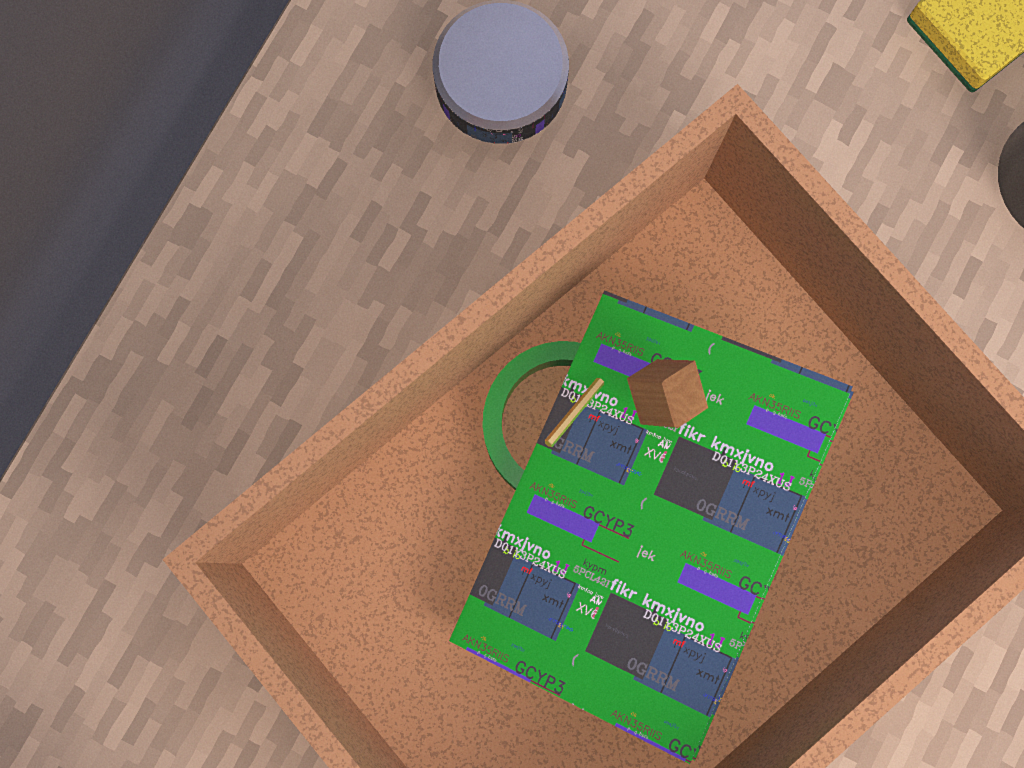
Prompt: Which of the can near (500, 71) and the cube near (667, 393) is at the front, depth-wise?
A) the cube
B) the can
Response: A)

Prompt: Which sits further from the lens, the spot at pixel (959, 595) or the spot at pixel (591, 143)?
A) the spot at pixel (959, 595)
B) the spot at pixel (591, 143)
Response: B)

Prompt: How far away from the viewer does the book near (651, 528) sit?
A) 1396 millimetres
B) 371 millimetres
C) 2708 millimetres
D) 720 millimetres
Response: D)

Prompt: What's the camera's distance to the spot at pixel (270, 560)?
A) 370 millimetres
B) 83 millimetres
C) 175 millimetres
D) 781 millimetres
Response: D)

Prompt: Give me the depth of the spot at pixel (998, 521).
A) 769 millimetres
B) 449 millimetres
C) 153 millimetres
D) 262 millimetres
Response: A)

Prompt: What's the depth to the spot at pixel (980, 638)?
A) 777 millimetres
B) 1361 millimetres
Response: A)

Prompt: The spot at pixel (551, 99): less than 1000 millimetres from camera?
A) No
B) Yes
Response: B)

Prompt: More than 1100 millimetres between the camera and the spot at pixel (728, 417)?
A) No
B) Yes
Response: A)

